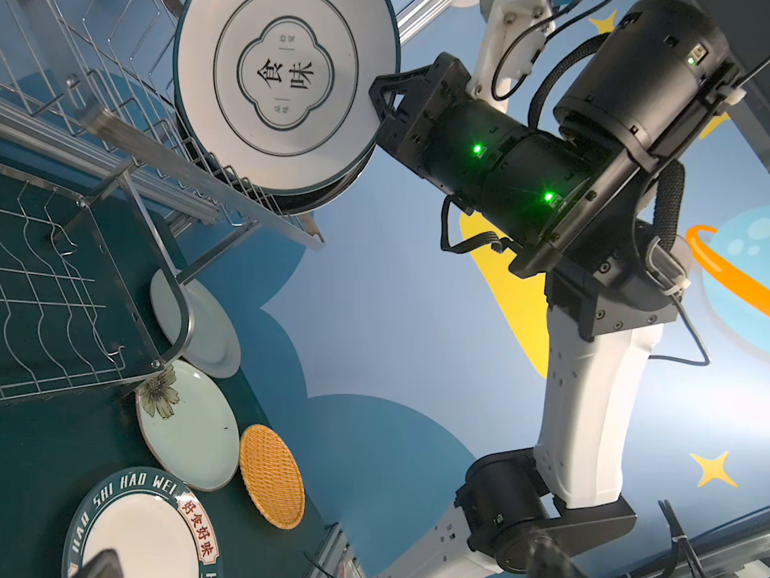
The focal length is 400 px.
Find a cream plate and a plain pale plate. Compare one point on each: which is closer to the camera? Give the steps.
Cream plate: at (288, 23), depth ~ 34.2 cm
Plain pale plate: at (212, 351), depth ~ 74.3 cm
Comparison: 34.2 < 74.3
Closer: cream plate
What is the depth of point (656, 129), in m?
0.21
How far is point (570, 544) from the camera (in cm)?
35.9
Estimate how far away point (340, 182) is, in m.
0.37
